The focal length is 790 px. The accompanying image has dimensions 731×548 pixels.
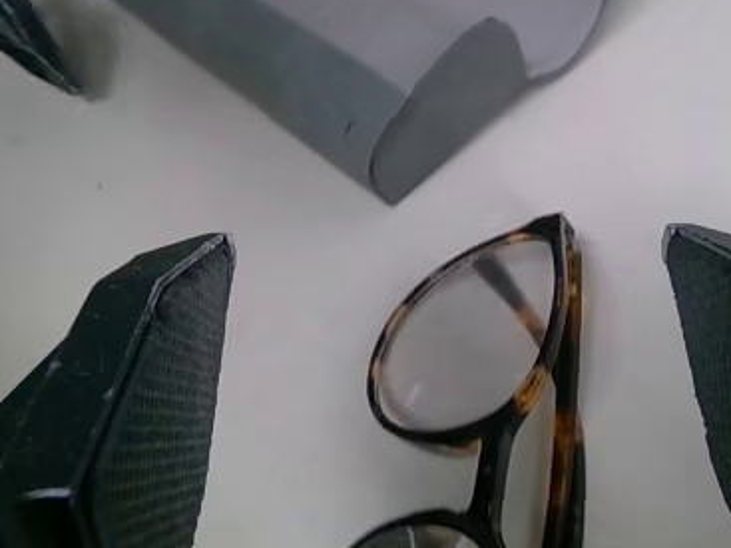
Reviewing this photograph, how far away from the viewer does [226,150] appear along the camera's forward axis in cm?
22.6

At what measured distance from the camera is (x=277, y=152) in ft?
0.73

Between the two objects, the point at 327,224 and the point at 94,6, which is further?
the point at 94,6

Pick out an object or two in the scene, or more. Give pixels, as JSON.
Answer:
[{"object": "glasses", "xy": [488, 475]}]

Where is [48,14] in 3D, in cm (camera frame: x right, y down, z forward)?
(-11.6, -9.5, 28.1)

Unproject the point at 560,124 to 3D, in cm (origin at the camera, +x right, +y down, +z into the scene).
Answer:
(5.4, -4.1, 21.3)

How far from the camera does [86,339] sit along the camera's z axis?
0.07 m

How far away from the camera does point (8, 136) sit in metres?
0.24

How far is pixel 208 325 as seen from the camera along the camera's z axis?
92 millimetres

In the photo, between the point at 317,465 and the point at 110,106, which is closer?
the point at 317,465

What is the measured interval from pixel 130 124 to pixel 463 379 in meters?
0.14

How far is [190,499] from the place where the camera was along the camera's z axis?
83 mm

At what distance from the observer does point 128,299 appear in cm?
7.7

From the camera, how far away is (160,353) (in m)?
0.07

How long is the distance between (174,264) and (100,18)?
0.22 metres

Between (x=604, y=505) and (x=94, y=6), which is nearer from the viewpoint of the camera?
(x=604, y=505)

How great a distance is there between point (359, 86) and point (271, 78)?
32mm

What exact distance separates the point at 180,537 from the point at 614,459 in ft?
0.33
